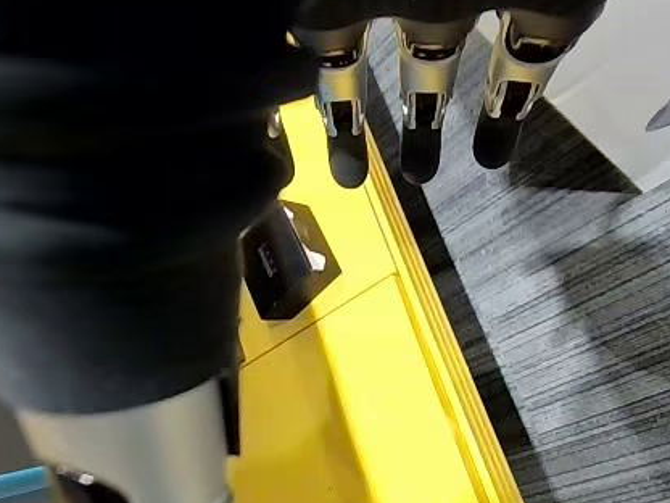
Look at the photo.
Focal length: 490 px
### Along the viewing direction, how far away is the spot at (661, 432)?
0.487 m

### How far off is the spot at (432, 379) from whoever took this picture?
0.454 m

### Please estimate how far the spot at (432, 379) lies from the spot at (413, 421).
0.046 m

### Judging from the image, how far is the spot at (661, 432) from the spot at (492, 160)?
0.498 m

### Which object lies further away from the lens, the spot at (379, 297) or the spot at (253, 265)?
The spot at (253, 265)

